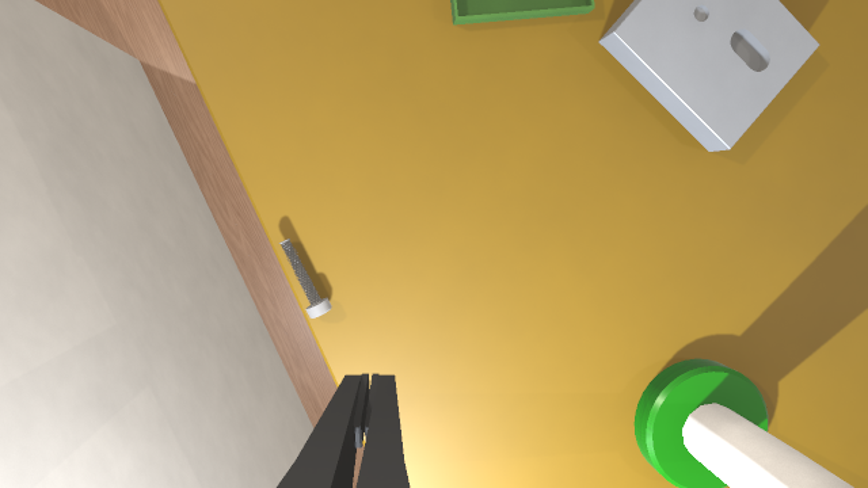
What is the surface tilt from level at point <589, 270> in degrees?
0 deg
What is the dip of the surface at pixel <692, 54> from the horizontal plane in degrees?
0 deg
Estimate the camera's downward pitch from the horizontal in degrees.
81 deg
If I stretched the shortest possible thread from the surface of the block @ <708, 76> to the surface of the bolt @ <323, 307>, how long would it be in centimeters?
24 centimeters
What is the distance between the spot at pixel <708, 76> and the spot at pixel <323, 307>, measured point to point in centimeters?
28 centimeters
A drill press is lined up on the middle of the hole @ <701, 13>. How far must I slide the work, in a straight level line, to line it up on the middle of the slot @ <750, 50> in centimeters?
4 centimeters
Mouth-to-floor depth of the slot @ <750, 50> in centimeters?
1 centimeter
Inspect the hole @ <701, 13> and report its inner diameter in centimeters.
1 centimeter
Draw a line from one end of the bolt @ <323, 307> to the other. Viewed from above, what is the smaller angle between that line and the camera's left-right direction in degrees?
65 deg
